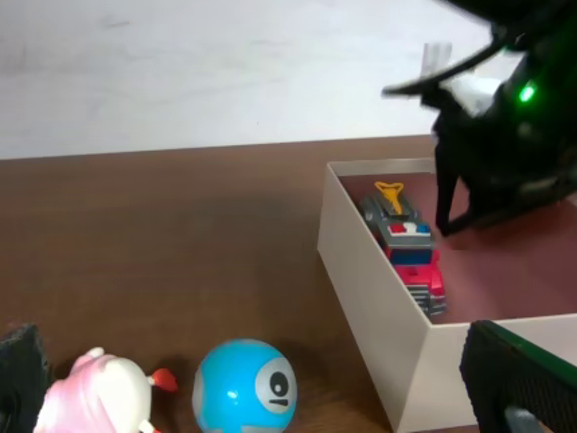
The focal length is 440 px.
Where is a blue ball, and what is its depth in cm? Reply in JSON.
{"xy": [245, 387], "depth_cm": 22.5}
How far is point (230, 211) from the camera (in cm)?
47.9
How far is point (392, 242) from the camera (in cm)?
31.5
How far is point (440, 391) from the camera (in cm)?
23.4
